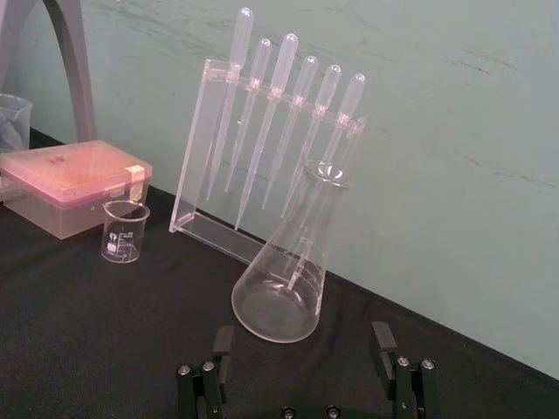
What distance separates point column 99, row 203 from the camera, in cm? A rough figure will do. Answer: 35
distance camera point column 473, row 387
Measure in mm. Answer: 331
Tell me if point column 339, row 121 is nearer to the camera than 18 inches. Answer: yes
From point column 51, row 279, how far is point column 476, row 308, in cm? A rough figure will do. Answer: 66
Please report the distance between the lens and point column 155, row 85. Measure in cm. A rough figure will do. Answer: 72
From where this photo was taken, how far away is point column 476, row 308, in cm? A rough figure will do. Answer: 63
